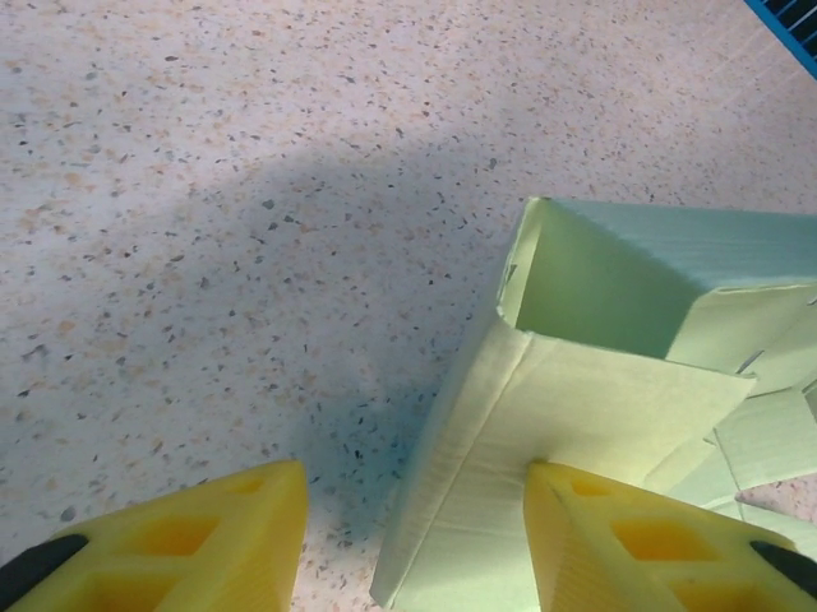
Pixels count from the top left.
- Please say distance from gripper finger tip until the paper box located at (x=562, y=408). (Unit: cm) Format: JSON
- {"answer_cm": 3.2}
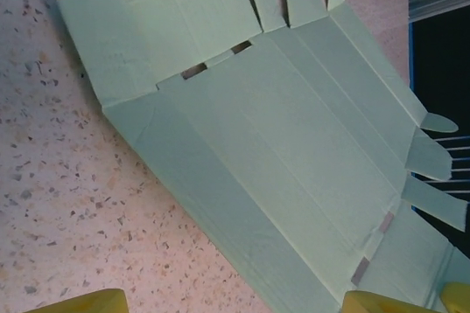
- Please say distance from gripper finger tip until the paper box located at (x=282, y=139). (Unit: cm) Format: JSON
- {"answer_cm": 13.6}
